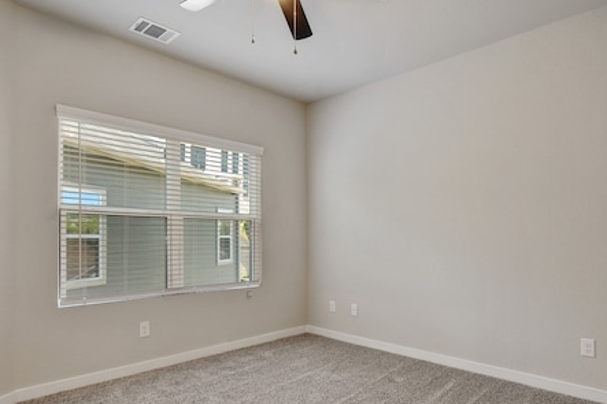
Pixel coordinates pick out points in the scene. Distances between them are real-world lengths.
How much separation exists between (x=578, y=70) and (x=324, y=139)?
8.25 feet

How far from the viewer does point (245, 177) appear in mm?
4034

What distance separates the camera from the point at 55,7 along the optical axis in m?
2.89

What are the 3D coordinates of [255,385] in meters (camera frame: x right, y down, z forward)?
(-0.34, 1.38, 2.85)

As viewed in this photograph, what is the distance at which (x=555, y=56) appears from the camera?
2.61 metres

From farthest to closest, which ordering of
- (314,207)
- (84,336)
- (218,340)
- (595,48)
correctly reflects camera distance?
1. (314,207)
2. (218,340)
3. (84,336)
4. (595,48)

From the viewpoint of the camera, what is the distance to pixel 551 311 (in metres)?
2.51

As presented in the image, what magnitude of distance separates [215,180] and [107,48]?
4.31ft

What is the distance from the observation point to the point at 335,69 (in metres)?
3.62

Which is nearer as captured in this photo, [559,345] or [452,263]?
[559,345]

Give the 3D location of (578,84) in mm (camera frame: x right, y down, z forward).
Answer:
(1905, -812, 2482)

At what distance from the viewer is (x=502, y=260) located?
110 inches

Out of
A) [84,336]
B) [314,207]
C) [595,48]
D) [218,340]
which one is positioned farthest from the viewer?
[314,207]

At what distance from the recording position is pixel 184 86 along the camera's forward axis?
3.64m

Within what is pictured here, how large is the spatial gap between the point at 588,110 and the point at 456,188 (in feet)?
3.52

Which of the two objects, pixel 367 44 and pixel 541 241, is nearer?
pixel 541 241

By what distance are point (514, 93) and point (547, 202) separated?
873 mm

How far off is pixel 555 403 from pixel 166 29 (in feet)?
12.5

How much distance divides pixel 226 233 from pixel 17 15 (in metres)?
2.18

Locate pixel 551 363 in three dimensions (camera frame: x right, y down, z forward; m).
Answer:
(1.78, 1.16, 2.49)

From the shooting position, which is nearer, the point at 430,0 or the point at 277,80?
the point at 430,0

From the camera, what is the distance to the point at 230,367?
128 inches

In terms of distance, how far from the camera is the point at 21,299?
2782 mm
